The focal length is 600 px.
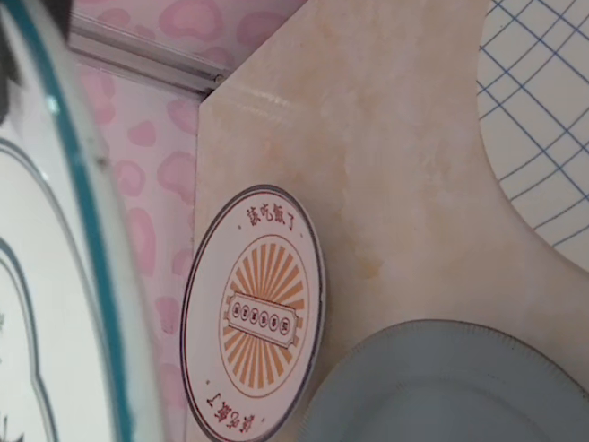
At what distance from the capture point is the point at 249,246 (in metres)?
0.537

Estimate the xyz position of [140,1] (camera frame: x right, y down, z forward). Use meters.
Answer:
(-0.166, -0.217, 0.623)

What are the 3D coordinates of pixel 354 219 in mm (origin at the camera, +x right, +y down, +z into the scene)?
(36, 0, 451)

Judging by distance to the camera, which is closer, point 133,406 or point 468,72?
point 133,406

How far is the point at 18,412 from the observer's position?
0.387 ft

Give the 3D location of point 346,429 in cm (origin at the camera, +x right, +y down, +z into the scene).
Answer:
(2.8, 12.2, 39.4)

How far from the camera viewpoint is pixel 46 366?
0.356ft

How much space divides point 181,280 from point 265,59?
9.23 inches

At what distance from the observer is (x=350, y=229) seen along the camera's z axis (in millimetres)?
450

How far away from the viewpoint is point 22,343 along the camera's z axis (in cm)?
11.5

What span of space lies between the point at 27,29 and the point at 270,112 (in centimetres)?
50.2

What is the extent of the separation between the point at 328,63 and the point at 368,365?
0.778 ft

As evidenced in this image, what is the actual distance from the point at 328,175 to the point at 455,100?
111 millimetres

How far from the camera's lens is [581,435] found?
0.942ft

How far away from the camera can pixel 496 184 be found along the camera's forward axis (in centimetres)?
36.8

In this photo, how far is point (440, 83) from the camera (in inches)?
16.31

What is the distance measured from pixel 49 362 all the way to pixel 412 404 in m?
0.288

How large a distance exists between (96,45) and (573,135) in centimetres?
48.1

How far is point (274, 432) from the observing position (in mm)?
432
